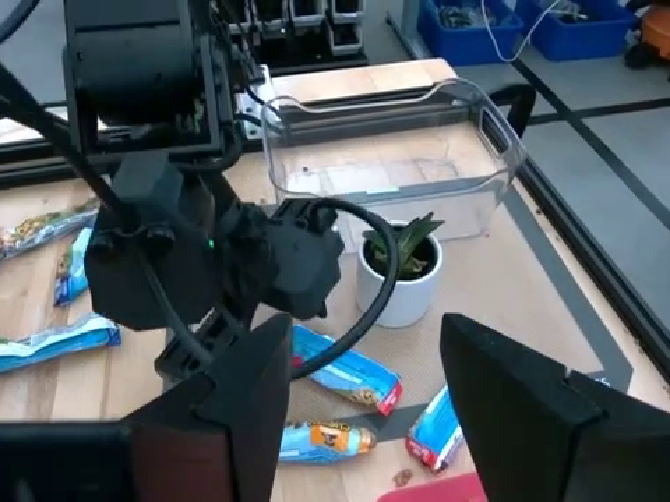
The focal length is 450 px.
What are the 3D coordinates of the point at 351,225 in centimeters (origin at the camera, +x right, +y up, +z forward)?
(1.8, 2.9, 51.7)

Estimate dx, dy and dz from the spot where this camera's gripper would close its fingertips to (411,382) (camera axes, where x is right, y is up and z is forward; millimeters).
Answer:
(60, -98, 294)

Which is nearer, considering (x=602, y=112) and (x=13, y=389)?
(x=13, y=389)

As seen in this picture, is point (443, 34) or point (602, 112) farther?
point (443, 34)

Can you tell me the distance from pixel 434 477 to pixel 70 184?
0.54 m

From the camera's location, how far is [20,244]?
0.49 metres

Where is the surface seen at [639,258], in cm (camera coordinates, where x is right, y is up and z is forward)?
(105.2, -2.7, 157.4)

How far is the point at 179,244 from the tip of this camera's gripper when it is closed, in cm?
12.4

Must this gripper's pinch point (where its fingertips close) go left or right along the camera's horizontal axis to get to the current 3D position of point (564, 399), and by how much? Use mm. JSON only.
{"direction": "right", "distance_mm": 25}

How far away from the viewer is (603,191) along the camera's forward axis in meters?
1.80

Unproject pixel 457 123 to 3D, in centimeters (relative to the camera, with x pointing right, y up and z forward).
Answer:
(17.6, 18.4, 65.6)

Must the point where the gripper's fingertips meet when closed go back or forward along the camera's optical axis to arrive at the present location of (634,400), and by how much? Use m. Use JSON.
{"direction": "back", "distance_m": 0.044}

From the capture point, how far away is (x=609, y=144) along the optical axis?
1990mm

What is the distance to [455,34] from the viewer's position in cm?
235.1

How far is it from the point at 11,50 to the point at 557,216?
3070 mm

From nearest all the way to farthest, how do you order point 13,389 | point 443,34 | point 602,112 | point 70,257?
point 13,389 < point 70,257 < point 602,112 < point 443,34

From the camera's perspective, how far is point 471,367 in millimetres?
89

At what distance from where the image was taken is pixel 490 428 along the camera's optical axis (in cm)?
8.2

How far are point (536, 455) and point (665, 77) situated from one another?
2.99 m

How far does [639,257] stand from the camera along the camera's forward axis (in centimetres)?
157.9

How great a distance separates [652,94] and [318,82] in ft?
7.46

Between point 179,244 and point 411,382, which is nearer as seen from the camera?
point 179,244

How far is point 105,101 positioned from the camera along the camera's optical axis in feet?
0.74

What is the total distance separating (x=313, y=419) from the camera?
38.2cm

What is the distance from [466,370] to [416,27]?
9.317 feet

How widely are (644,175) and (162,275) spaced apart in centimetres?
214.9

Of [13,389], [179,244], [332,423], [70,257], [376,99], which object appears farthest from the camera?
[376,99]
